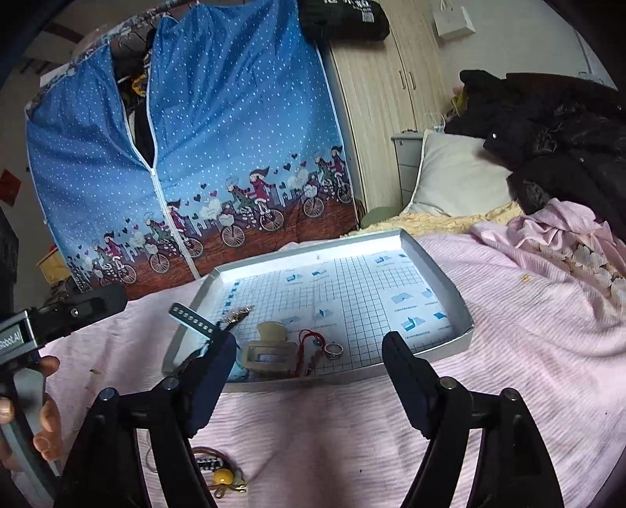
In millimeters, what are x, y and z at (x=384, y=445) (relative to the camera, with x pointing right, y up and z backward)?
(63, -145, -156)

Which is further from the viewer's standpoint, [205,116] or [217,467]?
[205,116]

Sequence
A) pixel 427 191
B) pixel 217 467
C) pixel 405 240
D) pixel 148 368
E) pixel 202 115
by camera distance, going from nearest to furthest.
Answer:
pixel 217 467 → pixel 148 368 → pixel 405 240 → pixel 427 191 → pixel 202 115

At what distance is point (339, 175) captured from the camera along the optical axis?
0.994 metres

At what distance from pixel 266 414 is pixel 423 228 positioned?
1.730ft

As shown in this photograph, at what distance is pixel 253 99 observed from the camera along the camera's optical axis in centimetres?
70.6

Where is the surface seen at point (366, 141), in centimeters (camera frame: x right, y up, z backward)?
(26.3, 59.9, -96.2)

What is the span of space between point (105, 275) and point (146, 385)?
990 mm

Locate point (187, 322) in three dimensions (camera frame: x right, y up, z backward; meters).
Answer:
(-0.117, -0.049, -0.209)

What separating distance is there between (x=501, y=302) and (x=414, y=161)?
35.44 inches

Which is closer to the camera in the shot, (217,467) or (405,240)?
(217,467)

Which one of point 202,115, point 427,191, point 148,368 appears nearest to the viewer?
point 148,368

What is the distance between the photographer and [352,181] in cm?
105.2

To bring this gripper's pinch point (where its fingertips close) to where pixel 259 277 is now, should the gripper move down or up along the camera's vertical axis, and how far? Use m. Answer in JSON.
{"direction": "up", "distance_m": 0.027}

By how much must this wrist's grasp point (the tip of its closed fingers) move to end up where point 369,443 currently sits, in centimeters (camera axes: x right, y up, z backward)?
(5.0, -10.9, -3.2)

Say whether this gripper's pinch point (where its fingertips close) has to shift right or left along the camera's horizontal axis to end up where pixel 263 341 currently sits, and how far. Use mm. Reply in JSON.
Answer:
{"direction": "left", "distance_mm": 50}

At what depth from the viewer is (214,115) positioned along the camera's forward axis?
28.40 inches

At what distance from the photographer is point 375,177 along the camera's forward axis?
105.6cm

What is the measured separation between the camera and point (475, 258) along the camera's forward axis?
0.970 feet

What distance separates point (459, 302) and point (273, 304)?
0.249 m

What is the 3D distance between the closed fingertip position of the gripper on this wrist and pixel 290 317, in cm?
19.0

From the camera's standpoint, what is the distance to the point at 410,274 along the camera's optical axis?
0.331 metres

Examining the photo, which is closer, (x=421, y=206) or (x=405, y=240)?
(x=405, y=240)

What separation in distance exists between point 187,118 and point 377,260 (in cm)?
89.6

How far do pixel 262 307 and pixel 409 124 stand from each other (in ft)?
3.687

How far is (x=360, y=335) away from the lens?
26.2 centimetres

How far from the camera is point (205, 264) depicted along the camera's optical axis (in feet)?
3.229
